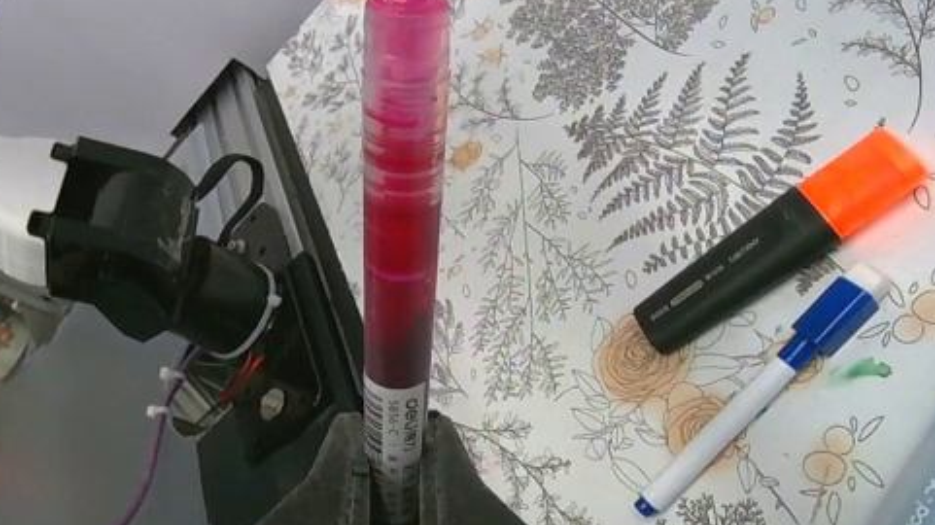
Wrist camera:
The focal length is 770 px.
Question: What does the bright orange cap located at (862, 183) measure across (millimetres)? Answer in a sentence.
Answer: The bright orange cap located at (862, 183) is roughly 24 millimetres across.

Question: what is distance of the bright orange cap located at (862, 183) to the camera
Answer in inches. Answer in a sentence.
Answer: The distance from the camera to the bright orange cap located at (862, 183) is 10.0 inches.

